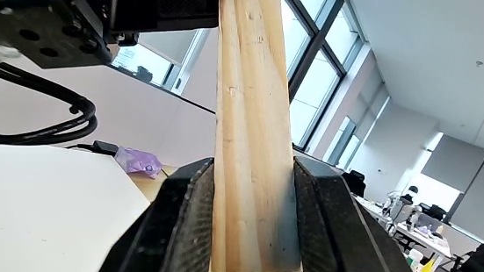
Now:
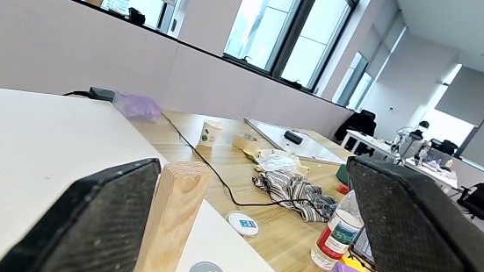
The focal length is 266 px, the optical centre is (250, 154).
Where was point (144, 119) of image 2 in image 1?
[144, 175]
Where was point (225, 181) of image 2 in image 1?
hidden
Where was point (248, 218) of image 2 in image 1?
out of view
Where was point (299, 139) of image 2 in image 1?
hidden
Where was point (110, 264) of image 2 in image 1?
on the gripper
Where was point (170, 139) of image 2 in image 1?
hidden
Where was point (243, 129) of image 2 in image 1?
hidden
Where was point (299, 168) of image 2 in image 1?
hidden
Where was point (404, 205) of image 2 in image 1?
on the gripper
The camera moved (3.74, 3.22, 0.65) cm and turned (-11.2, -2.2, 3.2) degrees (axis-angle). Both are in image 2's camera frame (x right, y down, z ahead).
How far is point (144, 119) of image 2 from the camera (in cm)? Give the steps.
Same point in image 1: (144, 175)
Lens distortion: small
Without the rotation = (144, 175) rotated by (11.2, 2.2, -3.2) degrees = (155, 128)
Disparity in x = 155 - 144 = 11 px
Pixels from centre = 155 - 250 = -95 px
Depth = (focal length * move right - pixels from centre * move ahead) / disparity = (266 * 3.74 - (-95) * 0.65) / 11 = (994.84 - (-61.75)) / 11 = 1056.59 / 11 = 96.1 cm
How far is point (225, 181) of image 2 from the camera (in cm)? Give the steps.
Same point in image 1: hidden, so can't triangulate
Depth by eye ≈ 78.9 cm
